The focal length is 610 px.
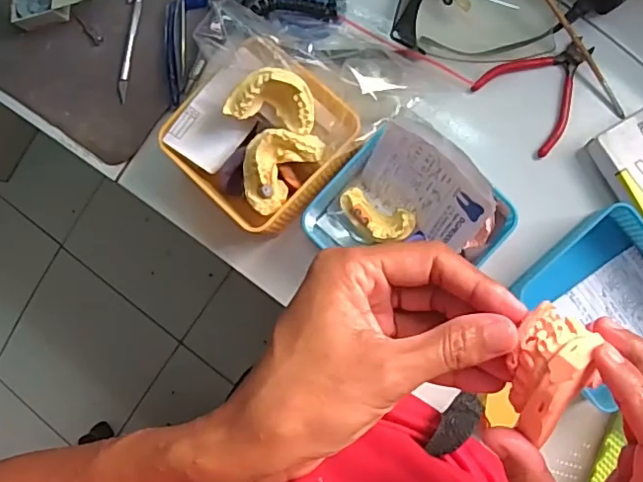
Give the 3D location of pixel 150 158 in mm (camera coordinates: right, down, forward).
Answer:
(-163, -84, 573)

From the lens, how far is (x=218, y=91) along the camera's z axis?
1.639 ft

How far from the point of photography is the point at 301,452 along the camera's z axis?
0.733 ft

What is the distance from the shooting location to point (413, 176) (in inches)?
19.06

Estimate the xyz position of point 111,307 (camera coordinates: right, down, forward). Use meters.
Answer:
(-0.515, 0.151, 1.428)

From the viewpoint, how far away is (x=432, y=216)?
48.9cm

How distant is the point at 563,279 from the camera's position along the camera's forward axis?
0.493m

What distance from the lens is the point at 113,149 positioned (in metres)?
0.582

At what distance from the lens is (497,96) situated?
1.730 ft

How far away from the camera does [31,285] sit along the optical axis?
143.1cm

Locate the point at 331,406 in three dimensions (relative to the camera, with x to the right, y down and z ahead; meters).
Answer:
(0.004, 0.062, 0.224)

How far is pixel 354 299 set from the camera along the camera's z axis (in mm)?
245
